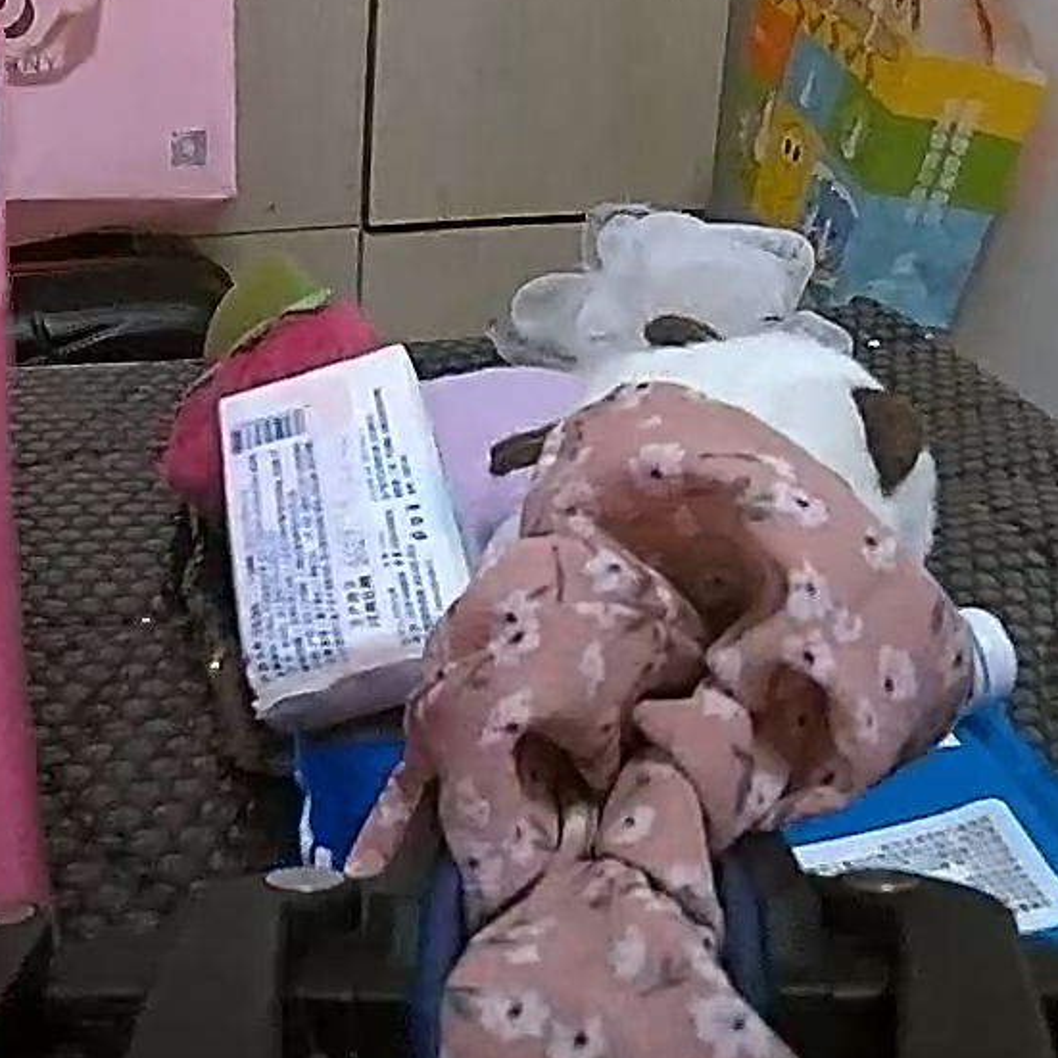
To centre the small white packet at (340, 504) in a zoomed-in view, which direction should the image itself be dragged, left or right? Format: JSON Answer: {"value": "right"}
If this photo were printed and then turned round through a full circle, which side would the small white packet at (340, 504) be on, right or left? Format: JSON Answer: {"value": "left"}
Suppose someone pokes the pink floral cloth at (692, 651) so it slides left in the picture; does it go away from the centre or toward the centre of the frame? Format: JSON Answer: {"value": "toward the centre"}
